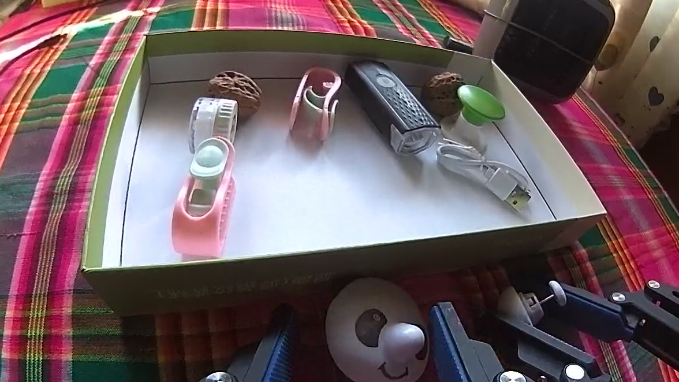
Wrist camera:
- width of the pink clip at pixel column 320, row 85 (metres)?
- Roughly 0.023 m.
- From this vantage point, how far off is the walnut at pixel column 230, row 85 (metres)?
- Somewhere near 0.156 m.
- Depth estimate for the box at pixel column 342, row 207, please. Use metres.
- About 0.163 m.
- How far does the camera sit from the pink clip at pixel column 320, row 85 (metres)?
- It's about 0.191 m away.
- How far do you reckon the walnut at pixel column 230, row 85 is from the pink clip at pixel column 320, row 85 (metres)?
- Approximately 0.054 m.
